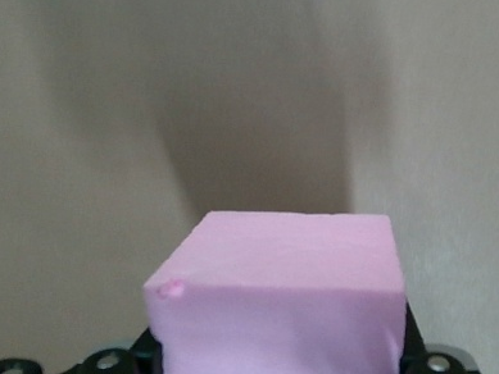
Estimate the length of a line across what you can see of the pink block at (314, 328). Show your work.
True size ≈ 6.0 cm
Edges: (152, 328), (403, 328)
Apparent size = 403 - 152 = 251 px
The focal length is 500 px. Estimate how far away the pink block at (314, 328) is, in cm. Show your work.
Depth = focal length * true size / apparent size = 500 * 6.0 / 251 = 12.0 cm
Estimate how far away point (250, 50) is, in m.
0.210
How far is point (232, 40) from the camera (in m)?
0.210
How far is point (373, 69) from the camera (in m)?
0.212
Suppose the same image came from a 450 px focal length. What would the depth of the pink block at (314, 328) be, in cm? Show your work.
Depth = focal length * true size / apparent size = 450 * 6.0 / 251 = 10.8 cm
